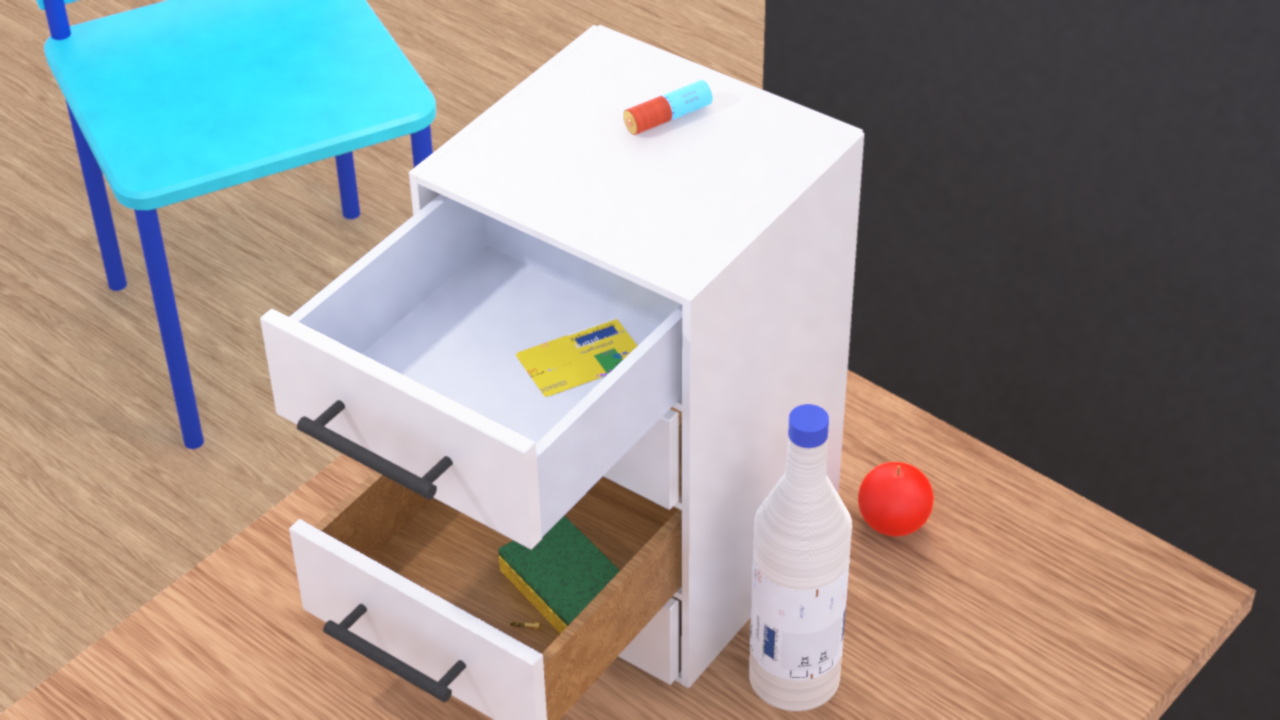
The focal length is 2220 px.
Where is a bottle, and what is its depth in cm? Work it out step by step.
Location: (800, 575)
Edges: (753, 555), (848, 559)
Size in pixels = sqrt((848 - 753)^2 + (559 - 555)^2) = 95 px
Physical size: about 7.4 cm
Depth = focal length * physical size / size in pixels = 2220 * 7.4 / 95 = 172.9 cm
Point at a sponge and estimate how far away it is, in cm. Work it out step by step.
Location: (558, 572)
Edges: (525, 595), (584, 536)
Size in pixels = sqrt((584 - 525)^2 + (595 - 536)^2) = 83 px
Physical size: about 7.0 cm
Depth = focal length * physical size / size in pixels = 2220 * 7.0 / 83 = 187.2 cm
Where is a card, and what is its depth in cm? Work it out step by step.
Location: (577, 357)
Edges: (529, 375), (631, 339)
Size in pixels = sqrt((631 - 529)^2 + (375 - 339)^2) = 108 px
Physical size: about 8.4 cm
Depth = focal length * physical size / size in pixels = 2220 * 8.4 / 108 = 172.7 cm
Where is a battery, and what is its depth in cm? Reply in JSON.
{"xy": [667, 107], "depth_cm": 169.7}
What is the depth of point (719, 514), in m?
1.758
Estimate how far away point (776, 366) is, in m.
1.736
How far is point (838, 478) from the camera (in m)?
1.953
